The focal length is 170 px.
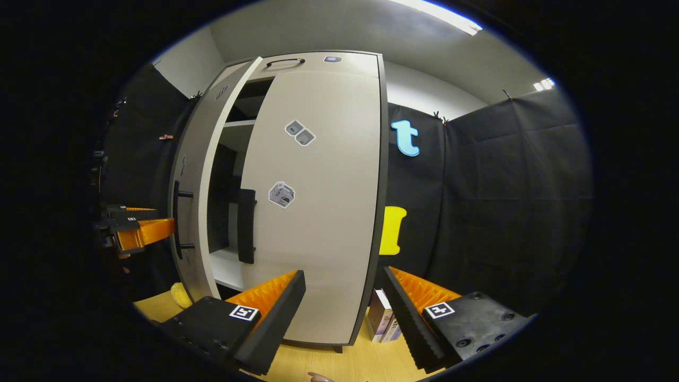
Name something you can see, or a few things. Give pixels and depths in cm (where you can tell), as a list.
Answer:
- light wooden tabletop (339,366)
- white inner shelf (225,265): 38.3 cm

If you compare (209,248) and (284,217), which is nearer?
(284,217)

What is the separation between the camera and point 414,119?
3.406 feet

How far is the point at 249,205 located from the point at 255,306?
0.192m

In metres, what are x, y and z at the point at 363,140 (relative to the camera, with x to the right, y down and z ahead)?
(0.043, -0.114, 0.293)

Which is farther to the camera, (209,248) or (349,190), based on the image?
(209,248)

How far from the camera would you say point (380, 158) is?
295mm

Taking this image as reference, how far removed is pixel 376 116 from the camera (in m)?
0.298

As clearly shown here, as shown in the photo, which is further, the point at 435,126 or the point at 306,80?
the point at 435,126

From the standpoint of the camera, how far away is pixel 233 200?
1.831ft

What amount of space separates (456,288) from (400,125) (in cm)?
127.0

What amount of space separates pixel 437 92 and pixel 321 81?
1.573m

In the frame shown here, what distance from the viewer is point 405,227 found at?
976 mm

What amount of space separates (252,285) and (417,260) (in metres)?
1.038

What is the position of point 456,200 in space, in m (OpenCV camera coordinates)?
(0.747, 0.037, 0.901)

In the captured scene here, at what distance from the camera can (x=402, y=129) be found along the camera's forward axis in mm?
1007

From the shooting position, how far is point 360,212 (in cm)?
28.6

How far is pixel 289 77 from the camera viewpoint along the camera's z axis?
0.294m
